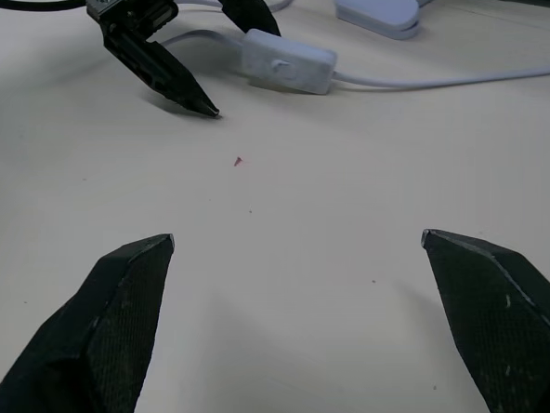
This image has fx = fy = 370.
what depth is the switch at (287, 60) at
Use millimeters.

233 millimeters

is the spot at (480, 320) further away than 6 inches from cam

no

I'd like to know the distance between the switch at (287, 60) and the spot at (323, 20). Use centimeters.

9.6 centimeters

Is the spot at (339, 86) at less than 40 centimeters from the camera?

yes

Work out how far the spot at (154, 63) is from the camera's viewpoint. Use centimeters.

21.8 centimeters

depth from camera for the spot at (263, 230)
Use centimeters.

17.8 centimeters

